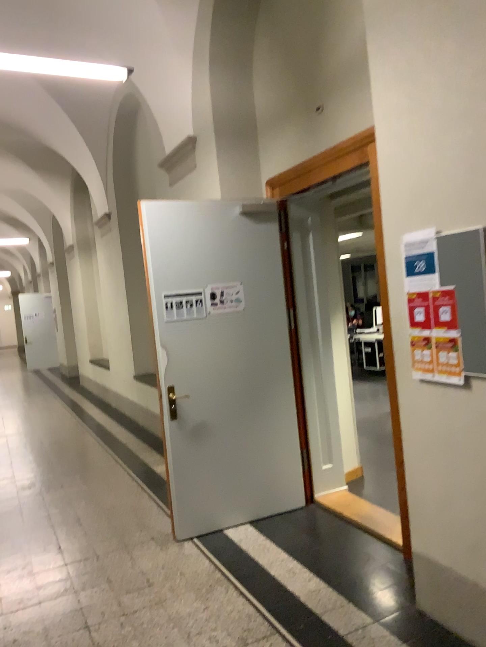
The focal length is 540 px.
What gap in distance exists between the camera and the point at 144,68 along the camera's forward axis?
4.63 m

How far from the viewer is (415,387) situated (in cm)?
256

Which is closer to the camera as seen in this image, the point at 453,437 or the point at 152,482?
the point at 453,437

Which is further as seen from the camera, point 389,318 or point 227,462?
point 227,462

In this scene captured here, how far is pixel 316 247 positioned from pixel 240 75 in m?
1.50

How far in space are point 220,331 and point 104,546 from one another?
1660 mm

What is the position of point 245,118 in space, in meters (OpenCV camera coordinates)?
(0.03, -1.61, 4.38)

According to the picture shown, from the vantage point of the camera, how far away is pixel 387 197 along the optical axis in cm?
256

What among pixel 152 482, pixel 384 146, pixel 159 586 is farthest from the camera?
pixel 152 482

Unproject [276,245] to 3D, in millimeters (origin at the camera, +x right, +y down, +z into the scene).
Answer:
(255, -534, 4027)

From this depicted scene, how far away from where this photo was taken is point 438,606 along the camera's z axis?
2551 mm

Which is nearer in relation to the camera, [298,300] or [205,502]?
[205,502]

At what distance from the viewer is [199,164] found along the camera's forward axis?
435 centimetres

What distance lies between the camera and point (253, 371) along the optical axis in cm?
393

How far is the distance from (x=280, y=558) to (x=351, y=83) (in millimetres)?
2899

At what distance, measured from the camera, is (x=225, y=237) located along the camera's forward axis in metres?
3.84

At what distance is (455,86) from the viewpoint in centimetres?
214

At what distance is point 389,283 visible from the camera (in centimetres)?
261

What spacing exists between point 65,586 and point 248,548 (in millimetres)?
1105

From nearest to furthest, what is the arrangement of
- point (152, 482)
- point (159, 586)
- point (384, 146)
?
point (384, 146) → point (159, 586) → point (152, 482)

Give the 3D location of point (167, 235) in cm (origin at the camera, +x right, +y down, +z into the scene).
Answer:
(-51, -55, 364)

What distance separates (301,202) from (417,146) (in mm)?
1854

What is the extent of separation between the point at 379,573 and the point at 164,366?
181 cm
